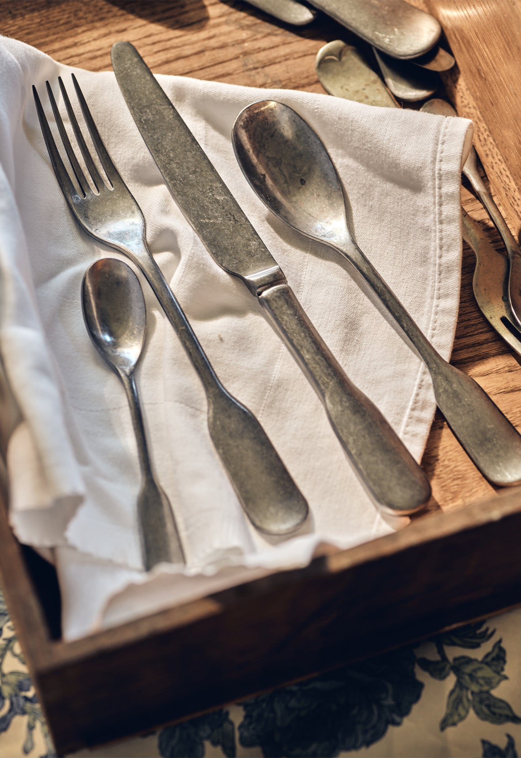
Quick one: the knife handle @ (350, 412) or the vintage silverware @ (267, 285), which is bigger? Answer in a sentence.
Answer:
Between the knife handle @ (350, 412) and the vintage silverware @ (267, 285), the one that would be longer end to end is the vintage silverware.
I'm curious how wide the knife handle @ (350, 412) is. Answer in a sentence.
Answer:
Edge to edge, the knife handle @ (350, 412) spans 1.8 cm.
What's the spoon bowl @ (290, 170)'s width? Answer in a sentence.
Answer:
In reality, the spoon bowl @ (290, 170) is 3.7 cm wide.
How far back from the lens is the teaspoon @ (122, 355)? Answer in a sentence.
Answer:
The teaspoon @ (122, 355) is at a depth of 36.2 cm.
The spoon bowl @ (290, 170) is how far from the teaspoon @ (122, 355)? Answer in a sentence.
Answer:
The segment joining the teaspoon @ (122, 355) and the spoon bowl @ (290, 170) has a length of 12.1 cm.
